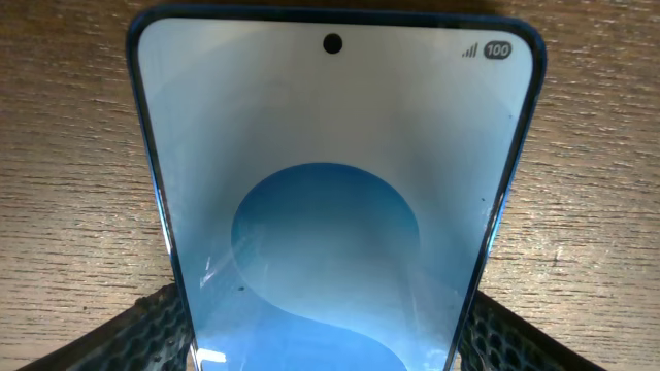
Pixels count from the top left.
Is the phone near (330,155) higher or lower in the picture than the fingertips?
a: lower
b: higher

b

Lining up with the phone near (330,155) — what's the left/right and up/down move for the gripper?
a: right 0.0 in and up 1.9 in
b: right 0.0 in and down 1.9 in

a

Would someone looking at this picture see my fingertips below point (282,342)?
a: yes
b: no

b

